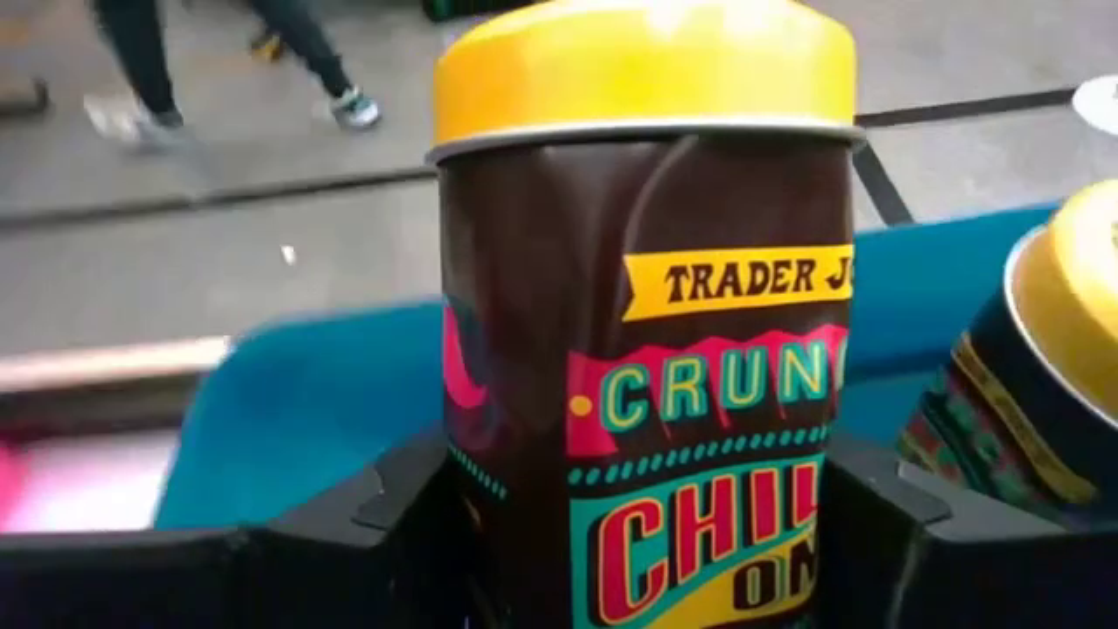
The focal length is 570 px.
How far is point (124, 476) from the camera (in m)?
0.21
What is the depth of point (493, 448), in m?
0.07
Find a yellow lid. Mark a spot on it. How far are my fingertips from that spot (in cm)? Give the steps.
Where the fingertips would meet: pixel (628, 412), depth ≈ 10.9 cm
Yellow lid: pixel (647, 70), depth ≈ 5.7 cm
Forward = object depth - fingertip depth = 5.7 - 10.9 = -5.2 cm
Right of the fingertips ≈ -0.3 cm
Down from the fingertips ≈ -4.3 cm
Distance = √(forward² + right² + down²) = √((-5.2)² + (-0.3)² + (-4.3)²) = 6.8 cm
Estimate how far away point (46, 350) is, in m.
1.48
